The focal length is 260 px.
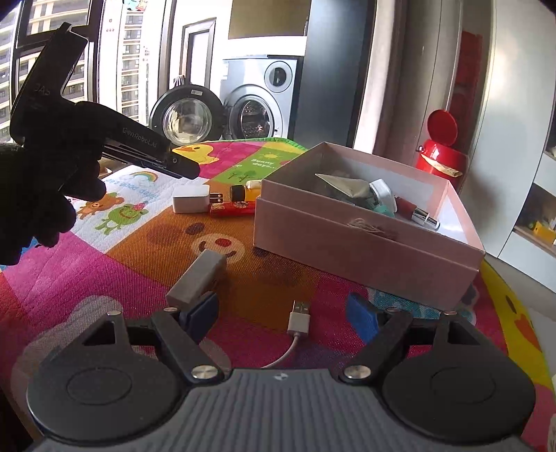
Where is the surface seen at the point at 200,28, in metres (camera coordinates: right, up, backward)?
(-0.627, 1.588, -1.449)

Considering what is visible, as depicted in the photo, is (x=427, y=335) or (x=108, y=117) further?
(x=108, y=117)

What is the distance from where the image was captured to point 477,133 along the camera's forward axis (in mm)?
1095

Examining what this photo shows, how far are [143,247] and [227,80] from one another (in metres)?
1.591

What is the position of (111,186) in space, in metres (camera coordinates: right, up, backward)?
(-0.248, 0.069, -0.314)

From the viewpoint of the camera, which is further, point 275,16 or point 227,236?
point 275,16

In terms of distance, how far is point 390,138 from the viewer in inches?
48.94

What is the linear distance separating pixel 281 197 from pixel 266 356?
0.123m

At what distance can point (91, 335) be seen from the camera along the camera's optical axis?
6.4 centimetres

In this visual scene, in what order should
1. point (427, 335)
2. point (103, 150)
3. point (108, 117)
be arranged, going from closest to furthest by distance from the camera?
point (427, 335) < point (108, 117) < point (103, 150)

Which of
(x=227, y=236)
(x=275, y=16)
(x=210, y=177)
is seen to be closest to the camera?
(x=227, y=236)

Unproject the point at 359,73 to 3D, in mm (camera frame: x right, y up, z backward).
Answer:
(364, 753, -999)

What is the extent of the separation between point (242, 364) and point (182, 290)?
6.5 cm

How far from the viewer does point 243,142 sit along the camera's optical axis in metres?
0.544

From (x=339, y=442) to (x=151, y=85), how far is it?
2.617 m

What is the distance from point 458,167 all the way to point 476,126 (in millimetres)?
513

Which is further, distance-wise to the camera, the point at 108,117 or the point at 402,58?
the point at 402,58

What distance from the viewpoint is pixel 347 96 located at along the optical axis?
108.6cm

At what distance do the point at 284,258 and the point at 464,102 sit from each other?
5.860 ft

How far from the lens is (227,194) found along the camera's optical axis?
0.334 m

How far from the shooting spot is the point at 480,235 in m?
1.287

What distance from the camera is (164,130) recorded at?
4.738 feet

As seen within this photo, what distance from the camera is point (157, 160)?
184 millimetres
